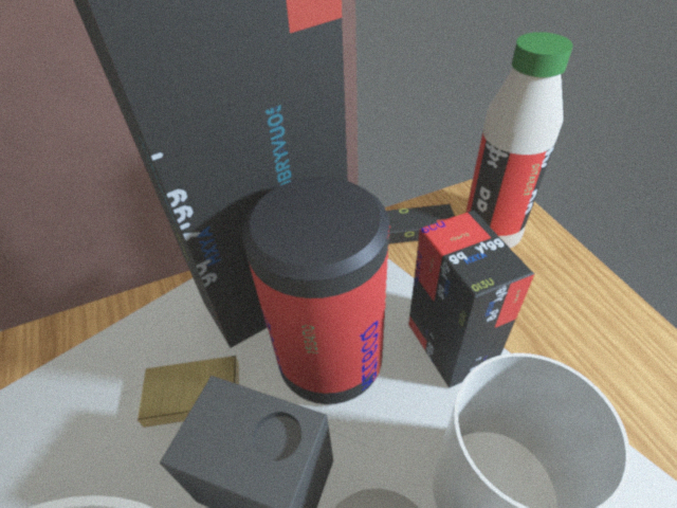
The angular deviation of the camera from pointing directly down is 43°.
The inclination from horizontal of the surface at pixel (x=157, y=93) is 90°.
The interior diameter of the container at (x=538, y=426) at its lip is 0.060 metres.
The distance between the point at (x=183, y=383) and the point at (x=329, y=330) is 0.115 metres.
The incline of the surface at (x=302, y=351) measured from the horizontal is 90°.
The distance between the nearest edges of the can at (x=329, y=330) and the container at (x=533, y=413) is 0.052 metres.
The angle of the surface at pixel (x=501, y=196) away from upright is 0°.
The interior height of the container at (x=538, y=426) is 0.080 metres.
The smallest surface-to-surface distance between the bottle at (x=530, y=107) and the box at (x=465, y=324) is 0.066 metres.
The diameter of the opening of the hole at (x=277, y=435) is 0.022 metres.
